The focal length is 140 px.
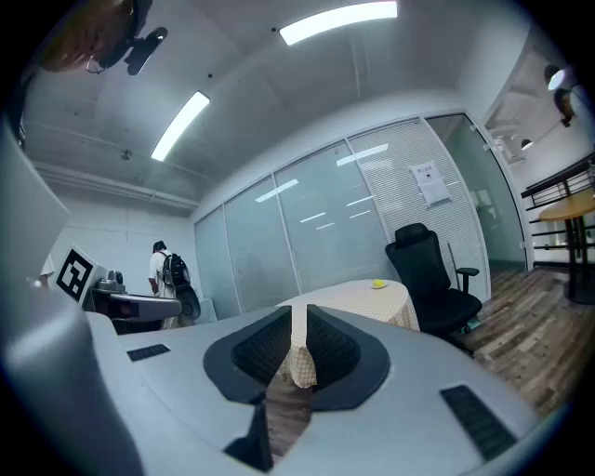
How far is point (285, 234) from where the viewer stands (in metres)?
1.743

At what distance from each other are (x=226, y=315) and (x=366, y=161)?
3084mm

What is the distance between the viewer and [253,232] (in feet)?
6.411

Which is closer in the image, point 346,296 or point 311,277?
point 346,296

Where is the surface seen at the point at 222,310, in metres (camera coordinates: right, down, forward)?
(-1.317, 1.267, 2.143)

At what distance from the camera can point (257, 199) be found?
77.83 inches

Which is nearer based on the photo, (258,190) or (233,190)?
(258,190)

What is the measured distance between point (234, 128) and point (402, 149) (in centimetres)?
272.6

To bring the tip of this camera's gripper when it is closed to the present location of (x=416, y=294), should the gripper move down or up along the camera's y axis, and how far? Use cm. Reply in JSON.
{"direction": "down", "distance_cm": 44.2}

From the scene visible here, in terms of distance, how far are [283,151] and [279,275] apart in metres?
1.752

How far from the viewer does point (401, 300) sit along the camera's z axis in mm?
557

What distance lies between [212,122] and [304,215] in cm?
233.9

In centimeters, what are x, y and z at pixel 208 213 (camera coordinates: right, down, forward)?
(-171.0, -46.8, 242.6)

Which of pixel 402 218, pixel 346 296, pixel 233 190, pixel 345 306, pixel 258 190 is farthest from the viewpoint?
pixel 233 190

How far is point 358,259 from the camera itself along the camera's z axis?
1395mm

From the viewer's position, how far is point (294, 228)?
171.1 cm

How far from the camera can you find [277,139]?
6.287 feet

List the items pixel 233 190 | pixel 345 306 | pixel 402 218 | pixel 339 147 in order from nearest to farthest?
pixel 345 306
pixel 402 218
pixel 339 147
pixel 233 190

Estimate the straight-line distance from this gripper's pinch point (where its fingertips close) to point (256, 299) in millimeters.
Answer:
2029

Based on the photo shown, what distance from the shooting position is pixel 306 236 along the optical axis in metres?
1.640

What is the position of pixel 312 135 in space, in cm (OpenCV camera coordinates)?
(20.7, -142.6, 170.4)

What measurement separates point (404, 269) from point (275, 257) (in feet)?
4.680

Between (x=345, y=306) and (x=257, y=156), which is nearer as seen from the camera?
(x=345, y=306)

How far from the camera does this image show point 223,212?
225.5 centimetres

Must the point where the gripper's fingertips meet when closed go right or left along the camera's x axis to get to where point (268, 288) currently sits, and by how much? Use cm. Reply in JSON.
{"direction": "left", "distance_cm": 38.8}

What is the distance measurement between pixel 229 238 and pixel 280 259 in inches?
39.80

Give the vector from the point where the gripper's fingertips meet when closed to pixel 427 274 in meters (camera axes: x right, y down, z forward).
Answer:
(1.135, 0.270, 0.849)
